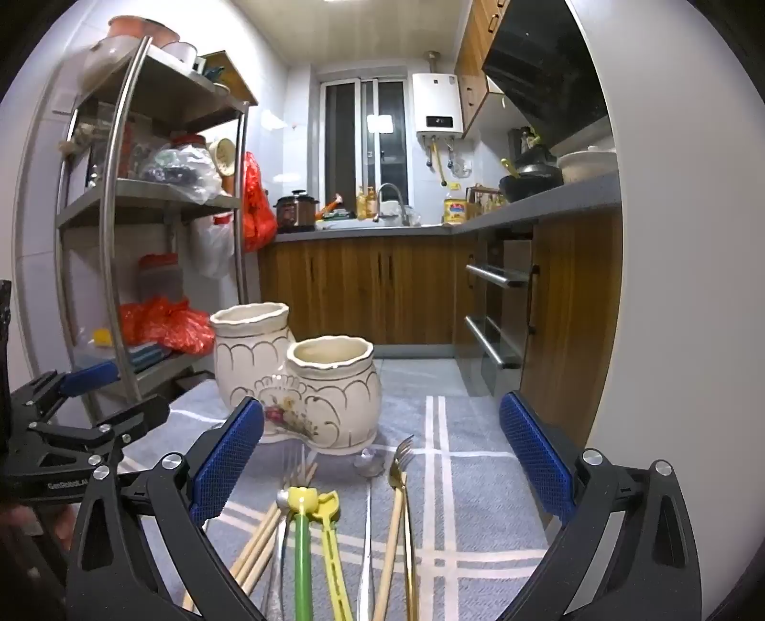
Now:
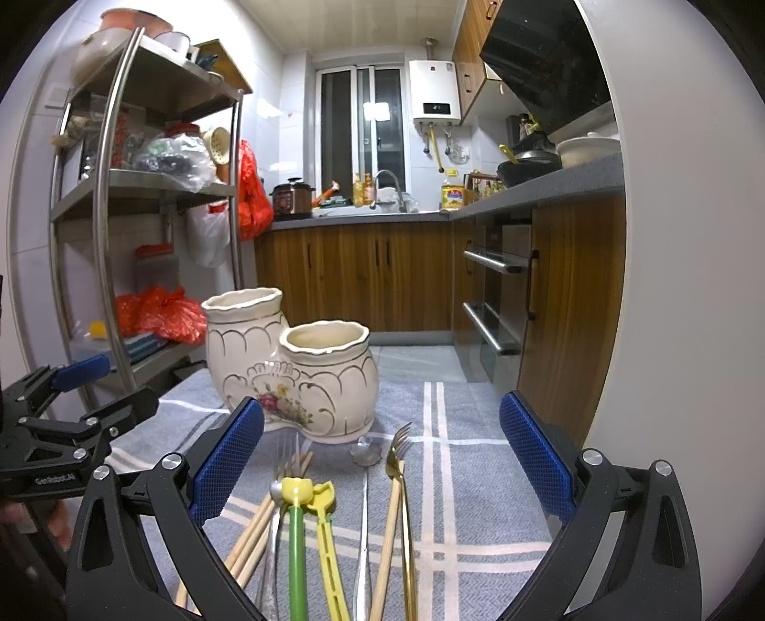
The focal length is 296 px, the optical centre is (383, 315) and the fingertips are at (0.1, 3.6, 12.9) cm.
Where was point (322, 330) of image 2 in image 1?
[328, 345]
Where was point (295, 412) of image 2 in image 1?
[301, 424]
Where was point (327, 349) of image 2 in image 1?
[333, 364]
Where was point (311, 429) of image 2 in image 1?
[316, 441]
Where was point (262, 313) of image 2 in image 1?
[270, 328]
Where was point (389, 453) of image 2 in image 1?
[392, 465]
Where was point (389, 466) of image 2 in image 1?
[392, 477]
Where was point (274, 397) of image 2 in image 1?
[280, 409]
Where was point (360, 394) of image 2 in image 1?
[364, 407]
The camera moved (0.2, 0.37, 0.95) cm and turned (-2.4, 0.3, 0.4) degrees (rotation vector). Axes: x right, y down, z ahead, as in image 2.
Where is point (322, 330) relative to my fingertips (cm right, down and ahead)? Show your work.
Match in image 1: (328, 345)
Lens distortion: small
Corrected for the turn = (328, 345) rotated by (2.4, -0.3, -0.4) degrees = (327, 333)
Disparity in x = 327 - 322 = 5 px, too small to triangulate
Depth ≈ 29.2 cm
Right of the camera = (x - centre x) × depth / focal length = (322 - 383) × 29.2 / 296 = -6.0 cm
Down from the camera = (y - centre y) × depth / focal length = (330 - 315) × 29.2 / 296 = 1.5 cm
Offset = (right, down, depth) - fingertips = (-6.0, 1.5, 29.2) - (0.1, 3.6, 12.9) = (-6.1, -2.1, 16.3) cm
Between the fingers? no
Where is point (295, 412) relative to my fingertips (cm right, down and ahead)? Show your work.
Match in image 1: (301, 424)
Lens distortion: small
Corrected for the turn = (301, 424) rotated by (2.4, -0.3, -0.4) degrees = (301, 411)
Disparity in x = 301 - 295 = 6 px, too small to triangulate
Depth ≈ 24.2 cm
Right of the camera ≈ -7.7 cm
Down from the camera ≈ 8.5 cm
Offset = (right, down, depth) - fingertips = (-7.7, 8.5, 24.2) - (0.1, 3.6, 12.9) = (-7.8, 4.9, 11.3) cm
Between the fingers? no
